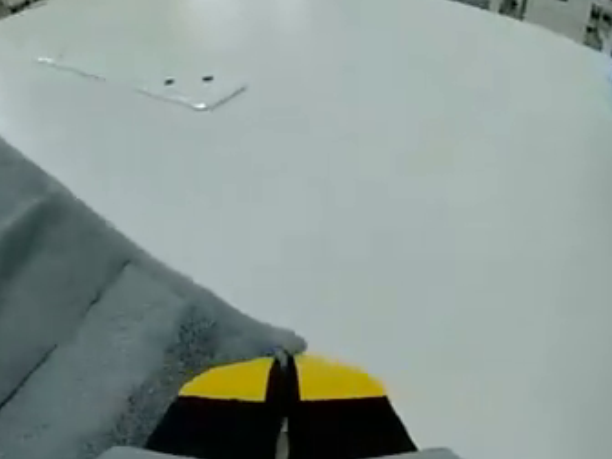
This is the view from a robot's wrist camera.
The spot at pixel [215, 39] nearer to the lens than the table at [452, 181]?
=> No
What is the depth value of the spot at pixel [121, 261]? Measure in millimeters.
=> Along the camera's viewing axis, the spot at pixel [121, 261] is 173 millimeters out.
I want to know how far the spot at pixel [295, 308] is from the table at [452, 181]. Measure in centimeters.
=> A straight line from the spot at pixel [295, 308] to the table at [452, 181] would be 13.2 centimeters long.
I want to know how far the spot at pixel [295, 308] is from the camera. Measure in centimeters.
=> The spot at pixel [295, 308] has a depth from the camera of 16.5 centimeters.
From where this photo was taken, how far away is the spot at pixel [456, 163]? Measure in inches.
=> In camera coordinates, the spot at pixel [456, 163] has a depth of 9.6 inches.
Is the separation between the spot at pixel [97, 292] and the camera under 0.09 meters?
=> No
